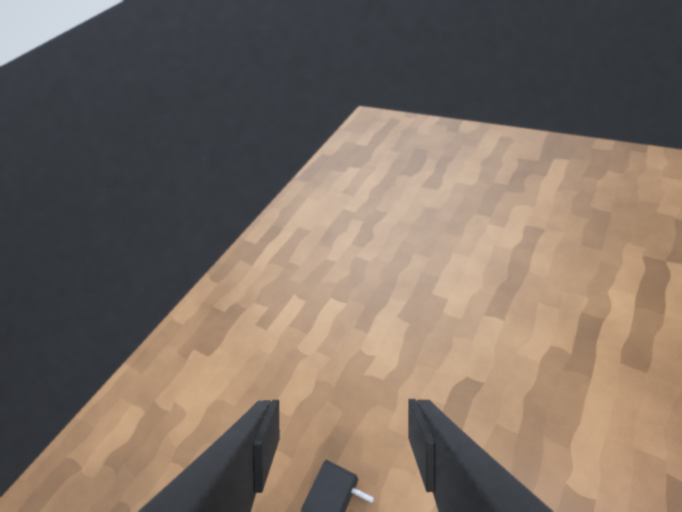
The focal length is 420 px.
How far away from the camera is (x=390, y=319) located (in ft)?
1.281

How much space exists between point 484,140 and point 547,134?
2.93 inches

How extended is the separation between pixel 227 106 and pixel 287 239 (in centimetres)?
211.2

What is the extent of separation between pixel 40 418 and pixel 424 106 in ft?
6.176

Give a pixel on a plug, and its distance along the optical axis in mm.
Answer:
(333, 490), 292 mm

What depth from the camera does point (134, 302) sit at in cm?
150.0

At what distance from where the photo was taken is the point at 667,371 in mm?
316

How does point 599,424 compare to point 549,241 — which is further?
point 549,241

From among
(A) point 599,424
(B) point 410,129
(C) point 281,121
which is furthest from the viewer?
(C) point 281,121

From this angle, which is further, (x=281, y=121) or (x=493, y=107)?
(x=281, y=121)

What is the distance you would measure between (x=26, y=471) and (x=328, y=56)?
101.57 inches

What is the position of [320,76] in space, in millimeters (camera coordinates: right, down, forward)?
(-114, -1007, 2382)

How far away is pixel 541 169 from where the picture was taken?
0.483 meters

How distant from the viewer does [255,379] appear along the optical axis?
376 millimetres

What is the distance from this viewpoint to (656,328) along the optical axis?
0.338 meters

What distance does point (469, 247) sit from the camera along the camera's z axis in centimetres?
42.8

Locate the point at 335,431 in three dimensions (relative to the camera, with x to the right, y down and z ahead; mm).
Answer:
(-4, 138, 333)

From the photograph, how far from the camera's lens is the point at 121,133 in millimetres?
2385
